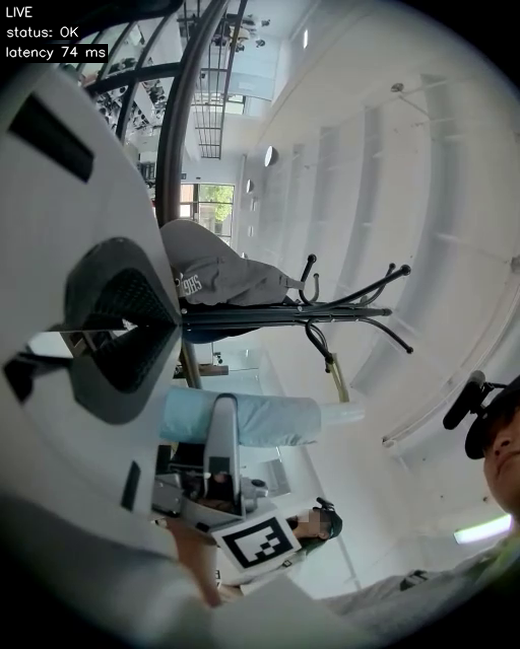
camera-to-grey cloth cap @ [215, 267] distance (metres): 0.23
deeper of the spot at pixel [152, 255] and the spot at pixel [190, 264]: spot at pixel [190, 264]
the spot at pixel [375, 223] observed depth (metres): 2.13
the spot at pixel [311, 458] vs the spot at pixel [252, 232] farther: spot at pixel [252, 232]
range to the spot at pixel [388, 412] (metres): 1.89
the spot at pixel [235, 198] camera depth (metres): 5.01
